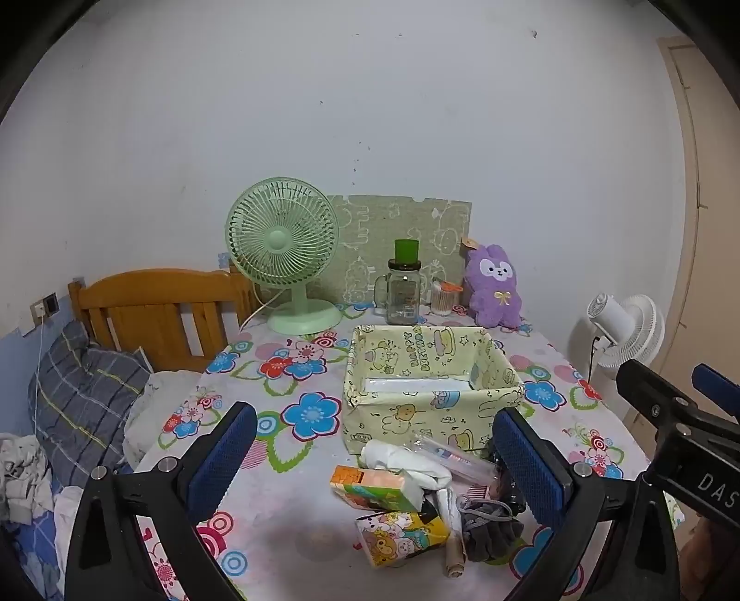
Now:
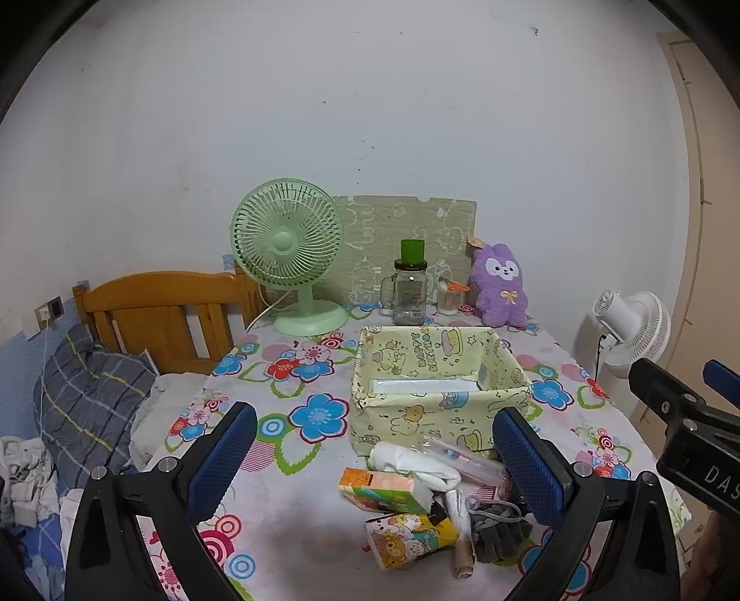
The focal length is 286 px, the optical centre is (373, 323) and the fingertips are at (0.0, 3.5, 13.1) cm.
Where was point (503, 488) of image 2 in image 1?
[494, 487]
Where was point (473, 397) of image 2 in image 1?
[464, 396]
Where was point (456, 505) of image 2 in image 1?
[447, 503]
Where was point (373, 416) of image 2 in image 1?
[364, 414]
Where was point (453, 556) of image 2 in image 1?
[445, 554]
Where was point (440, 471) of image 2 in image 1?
[431, 469]
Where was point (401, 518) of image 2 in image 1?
[392, 516]
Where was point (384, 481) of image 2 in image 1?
[375, 478]
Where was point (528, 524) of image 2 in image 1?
[519, 523]
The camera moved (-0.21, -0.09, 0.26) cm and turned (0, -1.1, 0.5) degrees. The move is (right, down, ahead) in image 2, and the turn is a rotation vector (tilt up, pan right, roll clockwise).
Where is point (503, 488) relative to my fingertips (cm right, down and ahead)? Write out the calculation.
Match in image 1: (494, 487)
Lens distortion: too large to triangulate
Depth ≈ 24.3 cm
Right of the camera ≈ 13.9 cm
Down from the camera ≈ 17.6 cm
Offset = (right, down, depth) - fingertips = (13.9, 17.6, 24.3) - (0.0, 3.5, 13.1) = (13.9, 14.1, 11.2) cm
Would closing now pinch that exact spot? no
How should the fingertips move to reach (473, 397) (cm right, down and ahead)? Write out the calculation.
Match in image 1: (464, 396)
Lens distortion: small
Without the rotation = (464, 396) rotated by (0, 1.1, -0.5) degrees = (471, 396)
Disparity in x = 471 - 473 = -2 px, too small to triangulate
Depth ≈ 26.4 cm
Right of the camera ≈ 9.9 cm
Down from the camera ≈ 7.4 cm
Offset = (right, down, depth) - fingertips = (9.9, 7.4, 26.4) - (0.0, 3.5, 13.1) = (9.9, 3.9, 13.3) cm
Would closing now pinch that exact spot? no
